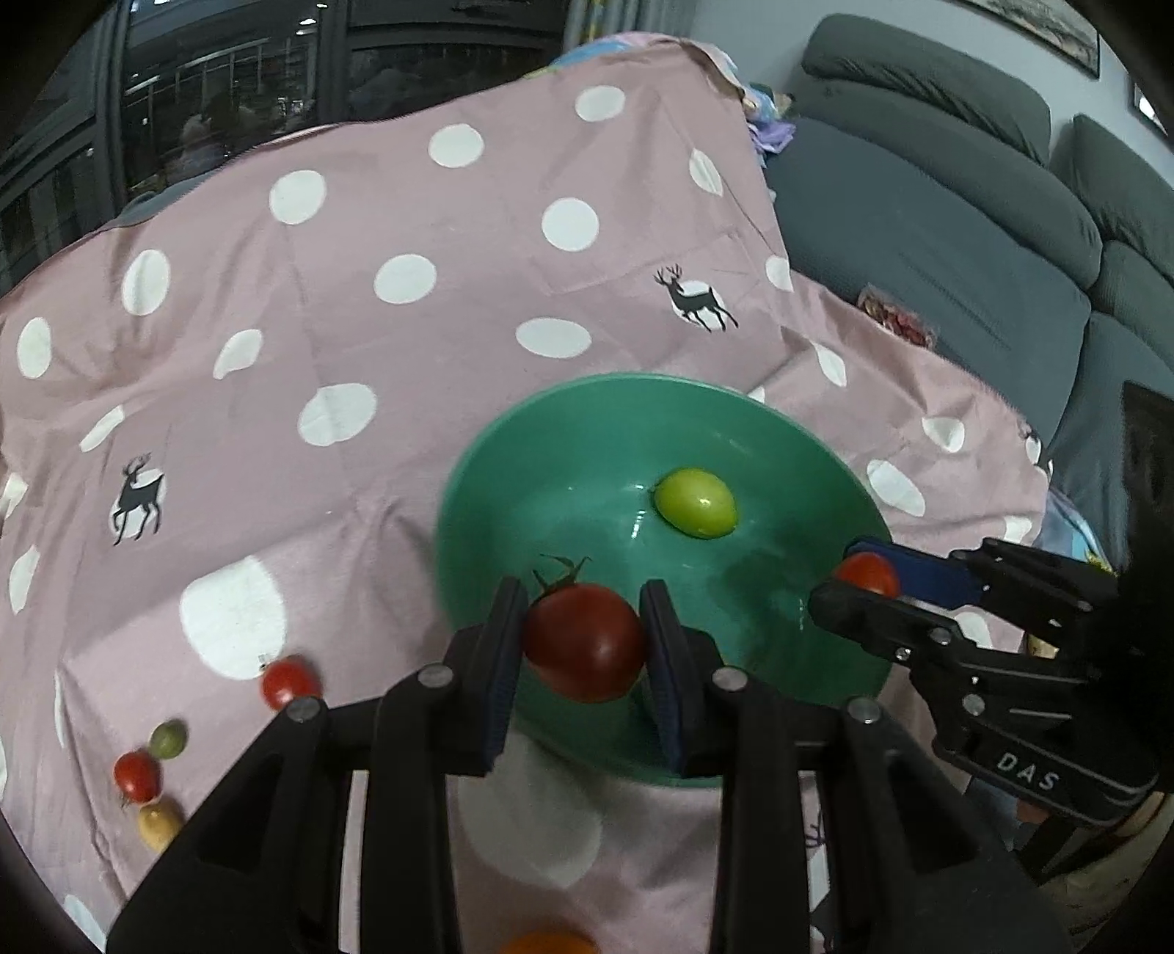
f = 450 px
Prompt: What gripper opening do I need for the yellow-green tomato located at (695, 503) (millimeters)? Leave out the unit.
Response: 52

Prompt: The dotted cloth and the green bowl: which is further from the camera?
Response: dotted cloth

Prompt: Say the depth of the dark red tomato located at (584, 641). Measure in millimeters. Leave out the unit.
Response: 101

Prompt: What is the distance between the camera and the yellow-green tomato located at (695, 503) (millimeters)? Leave out the unit.
Response: 250

